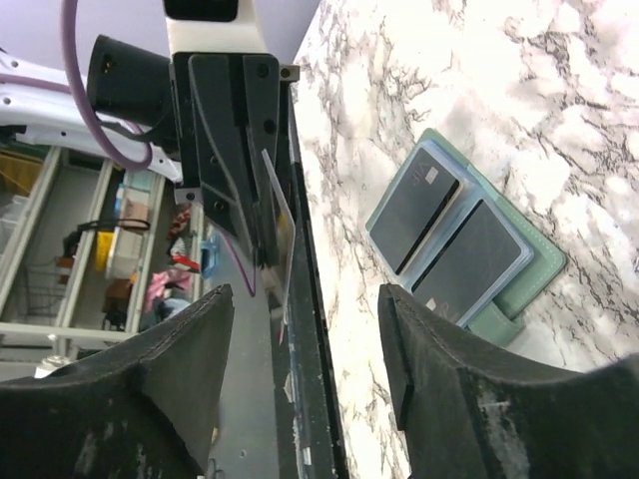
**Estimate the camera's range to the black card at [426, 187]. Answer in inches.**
11.2 inches

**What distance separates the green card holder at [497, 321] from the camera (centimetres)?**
21.6 centimetres

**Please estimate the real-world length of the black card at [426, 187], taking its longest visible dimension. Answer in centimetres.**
8.4 centimetres

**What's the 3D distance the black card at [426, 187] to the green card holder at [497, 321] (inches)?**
4.4 inches

